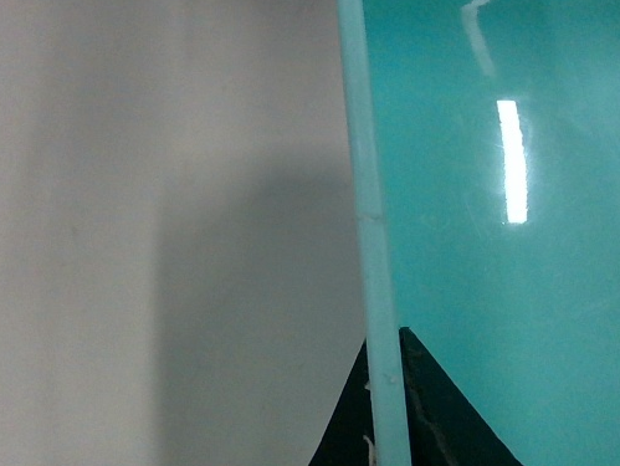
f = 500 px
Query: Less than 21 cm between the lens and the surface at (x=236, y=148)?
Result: no
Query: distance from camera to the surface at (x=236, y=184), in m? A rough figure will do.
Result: about 0.27 m
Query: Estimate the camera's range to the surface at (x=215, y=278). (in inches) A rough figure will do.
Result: about 10 in
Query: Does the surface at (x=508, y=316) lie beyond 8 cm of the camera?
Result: yes
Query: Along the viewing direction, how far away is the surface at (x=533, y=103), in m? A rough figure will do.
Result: about 0.18 m
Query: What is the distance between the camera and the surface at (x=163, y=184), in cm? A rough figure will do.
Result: about 27 cm
